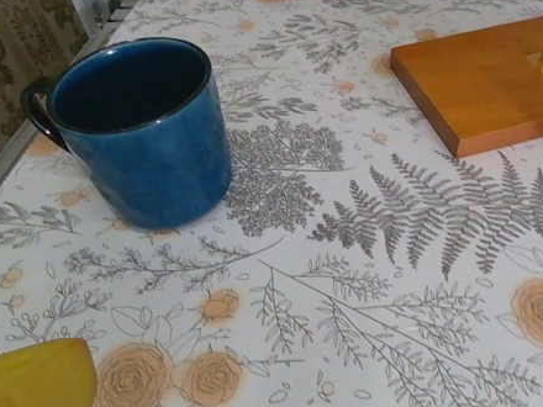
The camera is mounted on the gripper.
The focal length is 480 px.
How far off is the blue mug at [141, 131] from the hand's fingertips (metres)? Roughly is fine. 0.18
